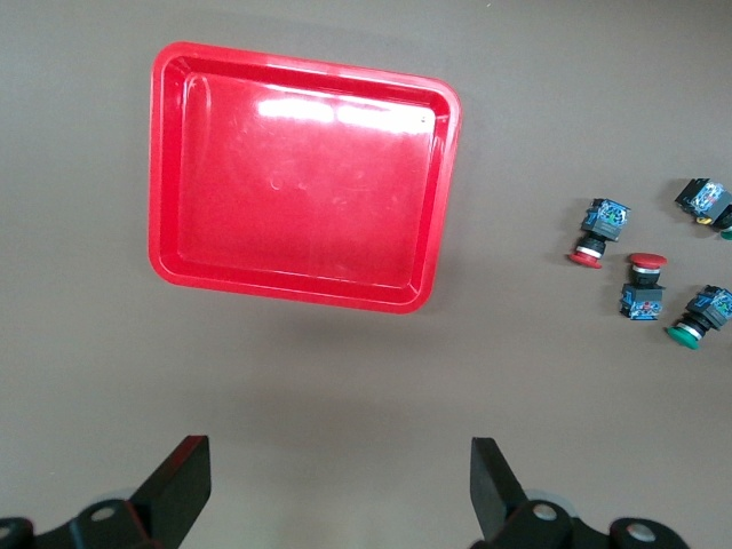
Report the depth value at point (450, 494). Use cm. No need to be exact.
62 centimeters

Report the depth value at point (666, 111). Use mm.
502 millimeters

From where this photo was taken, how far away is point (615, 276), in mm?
549 millimeters

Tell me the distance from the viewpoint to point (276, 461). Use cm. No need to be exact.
61 centimeters

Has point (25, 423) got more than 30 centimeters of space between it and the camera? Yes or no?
Yes

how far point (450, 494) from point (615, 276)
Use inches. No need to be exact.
15 inches

